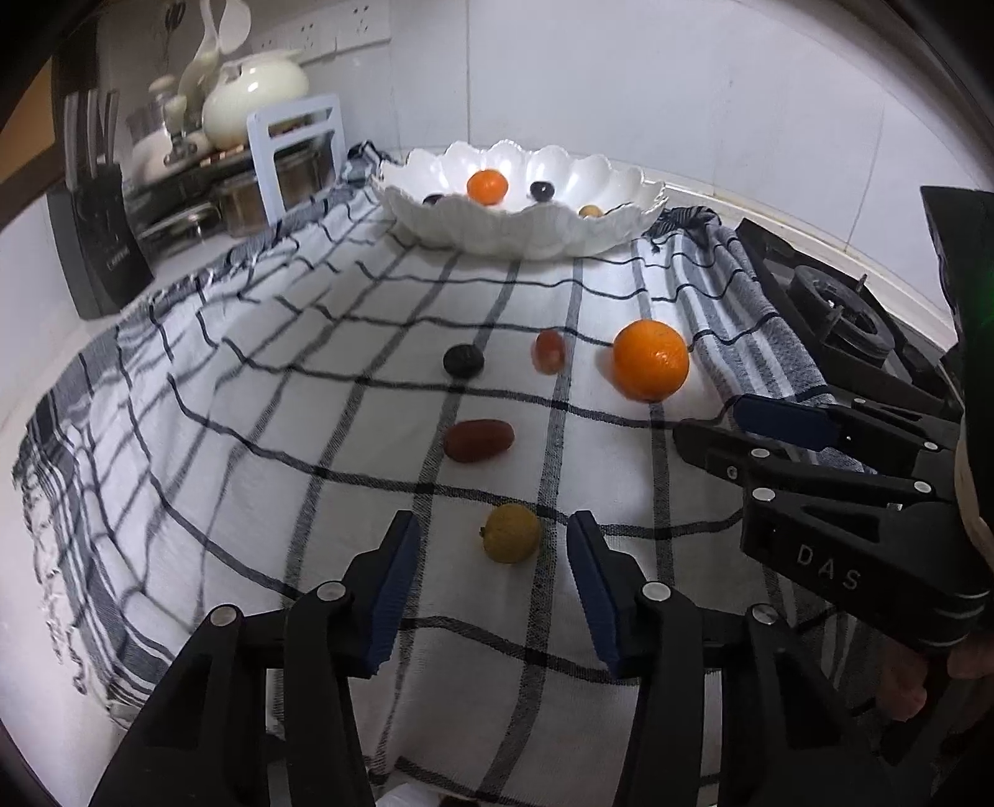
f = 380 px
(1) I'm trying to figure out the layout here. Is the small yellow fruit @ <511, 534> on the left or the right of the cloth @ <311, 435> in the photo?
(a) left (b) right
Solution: b
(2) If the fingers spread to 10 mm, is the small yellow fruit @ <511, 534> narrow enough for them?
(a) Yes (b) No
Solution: b
